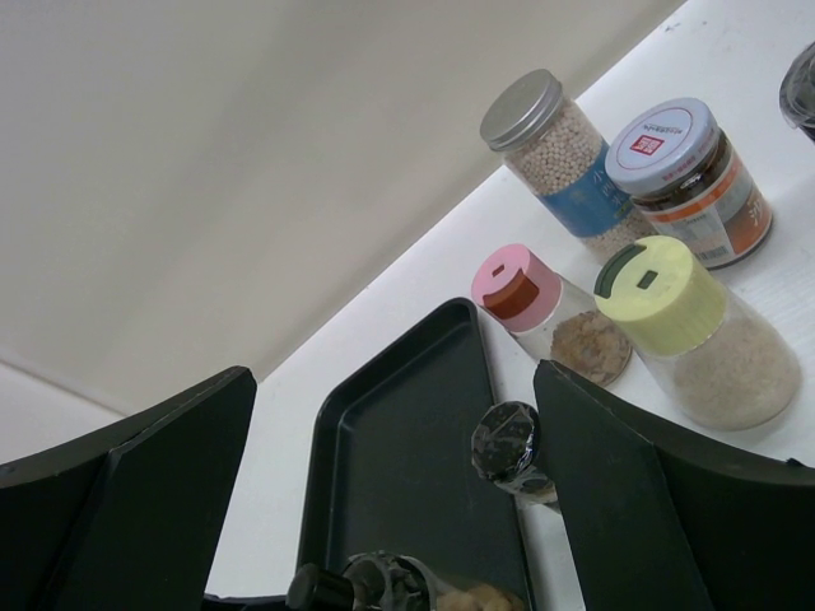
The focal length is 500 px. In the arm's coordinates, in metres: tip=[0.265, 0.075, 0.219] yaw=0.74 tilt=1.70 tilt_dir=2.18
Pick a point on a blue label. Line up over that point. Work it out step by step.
Blue label: at (590, 206)
Going straight down, the gripper lands at: (712, 573)
Offset right in the picture ≈ 0.048 m (as if seen from straight overhead; perspective puts the point's pixel left of the landing spot)
Offset up in the picture ≈ 0.208 m
Picture right, in the arm's axes = (cos(yaw), sin(yaw)) = (cos(0.74), sin(0.74)) = (0.738, 0.674)
Picture up, in the arm's axes = (-sin(yaw), cos(yaw)) = (-0.674, 0.738)
Move = offset right × picture right + offset up × picture up = 0.048 × (0.738, 0.674) + 0.208 × (-0.674, 0.738) = (-0.105, 0.186) m
New position = tip + move = (0.265, 0.075) + (-0.105, 0.186) = (0.160, 0.261) m
Length of the move = √((-0.105)² + 0.186²) = 0.214 m
Lined up already (within 0.02 m)? 0.214 ≥ 0.02, so no
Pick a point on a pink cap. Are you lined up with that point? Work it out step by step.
Pink cap: at (516, 287)
Going straight down, the gripper lands at: (712, 573)
Offset right in the picture ≈ -0.003 m
Offset up in the picture ≈ 0.132 m
Picture right, in the arm's axes = (cos(yaw), sin(yaw)) = (cos(0.74), sin(0.74)) = (0.738, 0.674)
Picture up, in the arm's axes = (-sin(yaw), cos(yaw)) = (-0.674, 0.738)
Move = offset right × picture right + offset up × picture up = -0.003 × (0.738, 0.674) + 0.132 × (-0.674, 0.738) = (-0.091, 0.095) m
New position = tip + move = (0.265, 0.075) + (-0.091, 0.095) = (0.174, 0.170) m
Length of the move = √((-0.091)² + 0.095²) = 0.132 m
Lined up (within 0.02 m)? 0.132 ≥ 0.02, so no
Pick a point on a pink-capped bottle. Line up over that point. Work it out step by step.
Pink-capped bottle: at (555, 321)
Going straight down, the gripper lands at: (712, 573)
Offset right in the picture ≈ -0.002 m
Offset up in the picture ≈ 0.128 m
Picture right, in the arm's axes = (cos(yaw), sin(yaw)) = (cos(0.74), sin(0.74)) = (0.738, 0.674)
Picture up, in the arm's axes = (-sin(yaw), cos(yaw)) = (-0.674, 0.738)
Move = offset right × picture right + offset up × picture up = -0.002 × (0.738, 0.674) + 0.128 × (-0.674, 0.738) = (-0.088, 0.093) m
New position = tip + move = (0.265, 0.075) + (-0.088, 0.093) = (0.177, 0.168) m
Length of the move = √((-0.088)² + 0.093²) = 0.128 m
Lined up already (within 0.02 m)? 0.128 ≥ 0.02, so no
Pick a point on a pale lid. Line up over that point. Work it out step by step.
Pale lid: at (655, 289)
Going straight down, the gripper lands at: (712, 573)
Offset right in the picture ≈ 0.060 m (as if seen from straight overhead; perspective puts the point's pixel left of the landing spot)
Offset up in the picture ≈ 0.070 m
Picture right, in the arm's axes = (cos(yaw), sin(yaw)) = (cos(0.74), sin(0.74)) = (0.738, 0.674)
Picture up, in the arm's axes = (-sin(yaw), cos(yaw)) = (-0.674, 0.738)
Move = offset right × picture right + offset up × picture up = 0.060 × (0.738, 0.674) + 0.070 × (-0.674, 0.738) = (-0.003, 0.092) m
New position = tip + move = (0.265, 0.075) + (-0.003, 0.092) = (0.262, 0.167) m
Length of the move = √((-0.003)² + 0.092²) = 0.092 m
Lined up already (within 0.02 m)? 0.092 ≥ 0.02, so no
